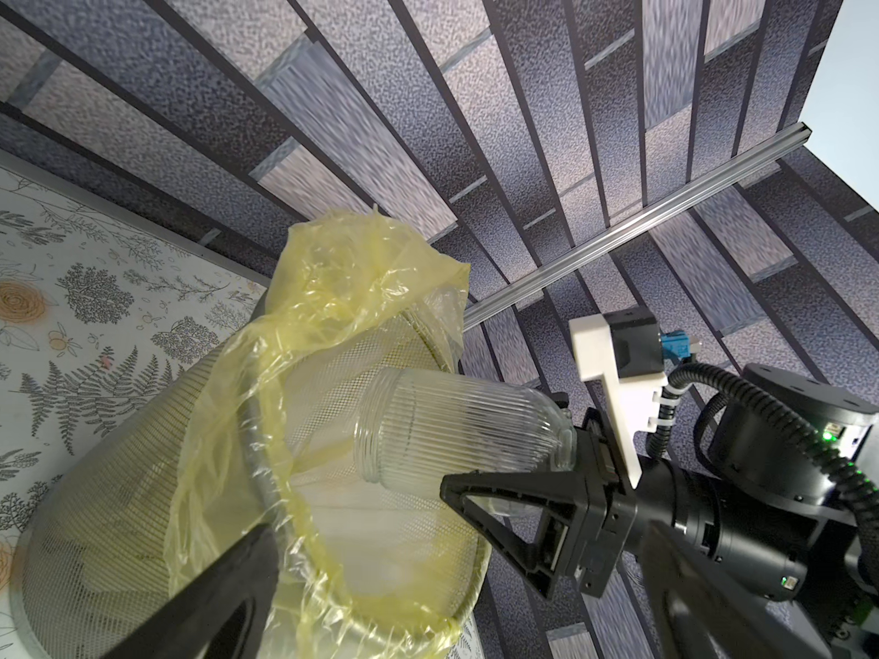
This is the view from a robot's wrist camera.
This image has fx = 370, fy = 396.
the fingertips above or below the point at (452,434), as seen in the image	below
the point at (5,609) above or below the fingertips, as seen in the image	below
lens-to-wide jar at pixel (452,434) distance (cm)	23.4
